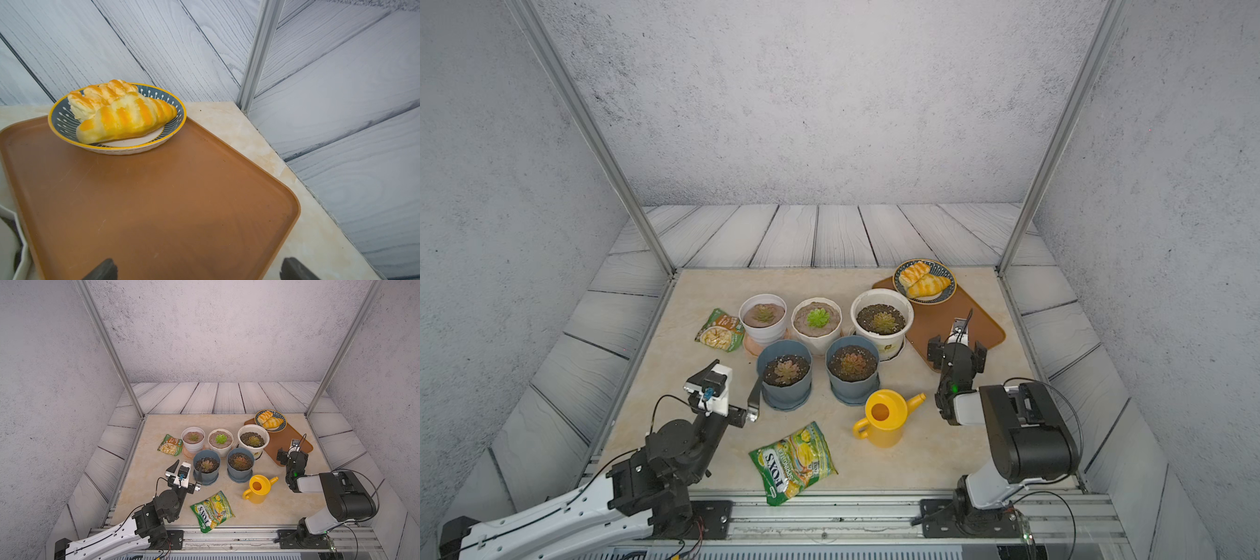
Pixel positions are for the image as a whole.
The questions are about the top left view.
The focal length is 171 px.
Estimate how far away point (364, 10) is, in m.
0.248
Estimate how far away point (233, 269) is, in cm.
17.2
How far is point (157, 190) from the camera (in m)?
0.225
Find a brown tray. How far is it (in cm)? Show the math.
Pixel: (158, 199)
Endpoints: (14, 200), (298, 201)
Size in the image = √((298 - 14)² + (201 - 200)²) = 284 px
Real size ≈ 34.0 cm
Depth = focal length × real size / size in the image = 171 × 34.0 / 284 = 20.5 cm
